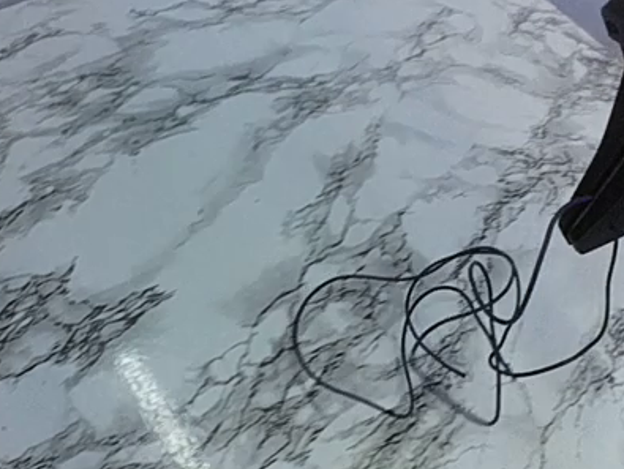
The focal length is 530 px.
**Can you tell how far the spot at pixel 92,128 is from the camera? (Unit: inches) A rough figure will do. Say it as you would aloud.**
thirteen inches

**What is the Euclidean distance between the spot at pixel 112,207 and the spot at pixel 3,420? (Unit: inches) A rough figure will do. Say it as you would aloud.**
five inches

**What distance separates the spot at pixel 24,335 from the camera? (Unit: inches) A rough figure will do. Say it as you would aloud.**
nine inches

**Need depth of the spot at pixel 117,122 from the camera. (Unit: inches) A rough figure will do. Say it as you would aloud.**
thirteen inches

